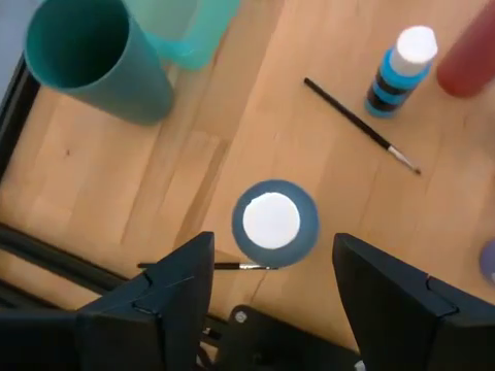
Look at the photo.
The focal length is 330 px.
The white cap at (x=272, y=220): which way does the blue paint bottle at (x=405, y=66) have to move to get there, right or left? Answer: Left
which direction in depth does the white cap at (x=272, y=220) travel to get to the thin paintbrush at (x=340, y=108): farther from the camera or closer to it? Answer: Farther
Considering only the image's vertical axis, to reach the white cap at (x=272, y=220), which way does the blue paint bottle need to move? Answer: Down
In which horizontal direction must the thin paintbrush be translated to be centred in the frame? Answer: Left
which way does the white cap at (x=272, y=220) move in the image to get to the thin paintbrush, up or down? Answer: Up
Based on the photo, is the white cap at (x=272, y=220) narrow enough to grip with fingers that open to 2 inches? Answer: Yes
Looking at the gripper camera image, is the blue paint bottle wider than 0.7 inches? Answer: Yes
